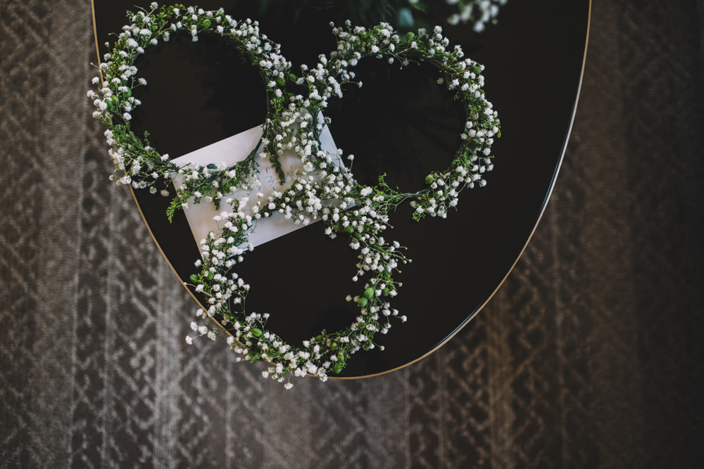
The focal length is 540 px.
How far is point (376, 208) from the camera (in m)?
0.572
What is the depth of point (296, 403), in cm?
75.1
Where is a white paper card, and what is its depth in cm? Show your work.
Position in the image: (265, 176)
Endpoints: (184, 210), (334, 144)
Span in pixels = sqrt((334 - 184)^2 + (210 - 144)^2) = 164 px
Actual span ≈ 17.8 cm
Depth = focal length * actual span / span in pixels = 540 * 17.8 / 164 = 58.6 cm
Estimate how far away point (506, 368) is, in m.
0.745
